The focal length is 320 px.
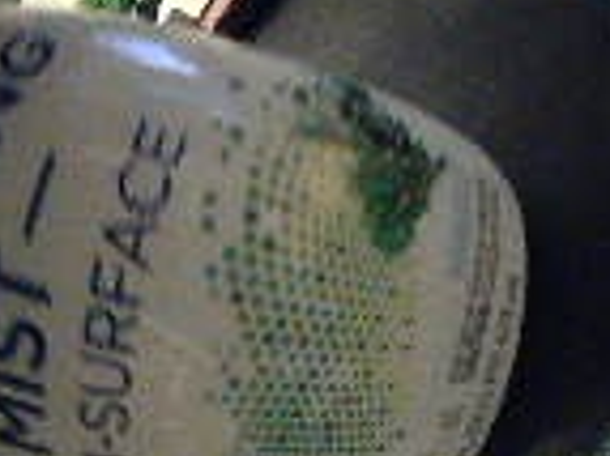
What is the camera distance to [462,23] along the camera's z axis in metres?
0.105

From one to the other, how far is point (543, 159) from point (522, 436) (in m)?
0.076

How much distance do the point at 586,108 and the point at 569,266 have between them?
0.150ft

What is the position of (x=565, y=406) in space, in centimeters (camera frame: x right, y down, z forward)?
(5.8, 4.4, 5.2)

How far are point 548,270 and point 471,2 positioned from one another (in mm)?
114

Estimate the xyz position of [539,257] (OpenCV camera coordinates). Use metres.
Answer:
(0.059, 0.008, 0.067)

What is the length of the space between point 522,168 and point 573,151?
0.050 feet

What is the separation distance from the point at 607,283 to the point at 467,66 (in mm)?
88

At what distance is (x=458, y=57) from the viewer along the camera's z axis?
0.336 ft

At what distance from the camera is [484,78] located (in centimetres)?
9.2

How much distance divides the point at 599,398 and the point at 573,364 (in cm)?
1.1

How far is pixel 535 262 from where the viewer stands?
6.7 cm

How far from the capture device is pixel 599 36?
6.0 centimetres

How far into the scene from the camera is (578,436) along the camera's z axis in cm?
4.7

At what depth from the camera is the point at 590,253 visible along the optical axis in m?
0.056

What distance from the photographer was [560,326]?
0.058 metres

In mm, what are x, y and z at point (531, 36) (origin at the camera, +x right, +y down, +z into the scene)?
(71, -67, 80)

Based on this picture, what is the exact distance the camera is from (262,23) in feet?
1.007
